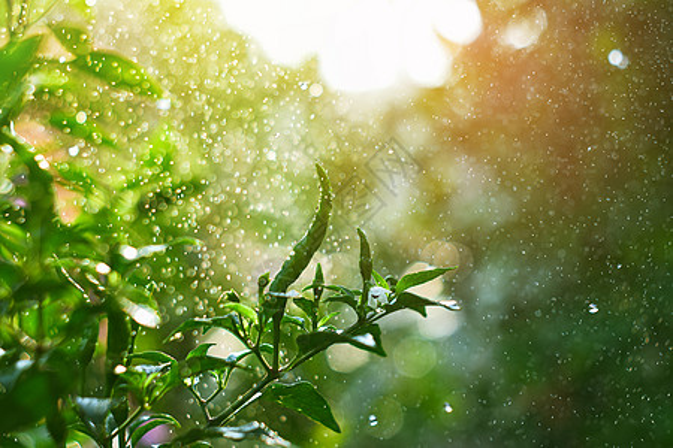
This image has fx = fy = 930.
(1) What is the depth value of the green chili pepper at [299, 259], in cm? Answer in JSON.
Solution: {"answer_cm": 39}
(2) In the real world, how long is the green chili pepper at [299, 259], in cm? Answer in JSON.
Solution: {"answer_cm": 8}
